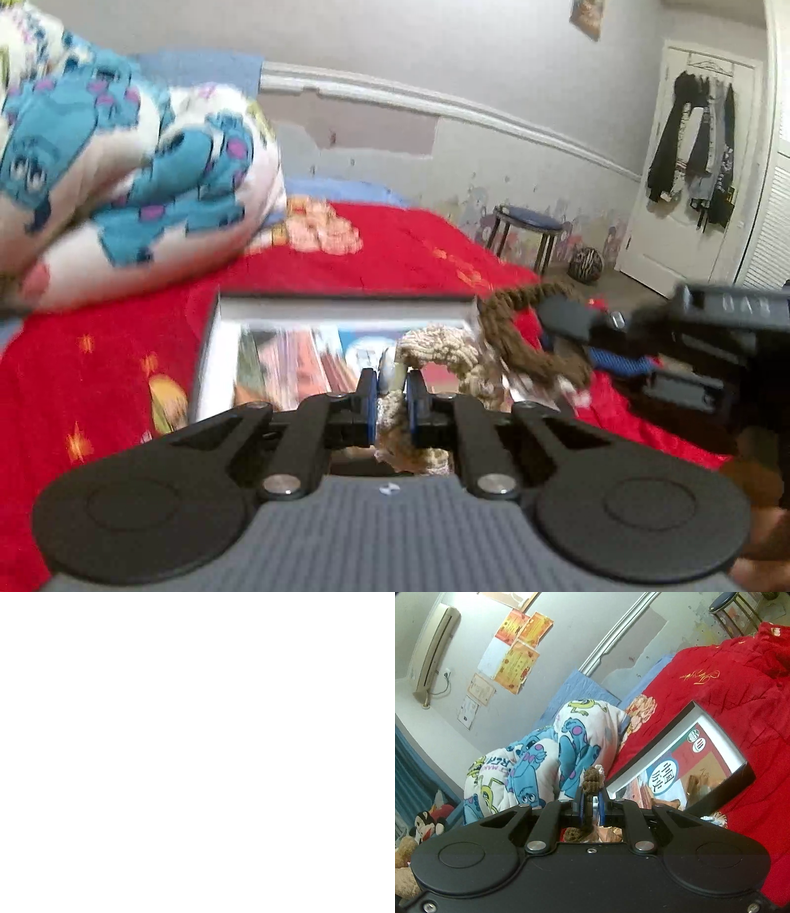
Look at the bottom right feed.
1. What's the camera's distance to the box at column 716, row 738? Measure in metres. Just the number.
0.262
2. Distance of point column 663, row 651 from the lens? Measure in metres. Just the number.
1.133
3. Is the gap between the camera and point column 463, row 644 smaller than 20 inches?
nope
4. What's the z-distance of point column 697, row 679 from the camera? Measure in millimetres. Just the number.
415
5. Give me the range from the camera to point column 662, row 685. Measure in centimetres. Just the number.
65.1
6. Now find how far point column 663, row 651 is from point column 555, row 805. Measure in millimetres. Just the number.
1375
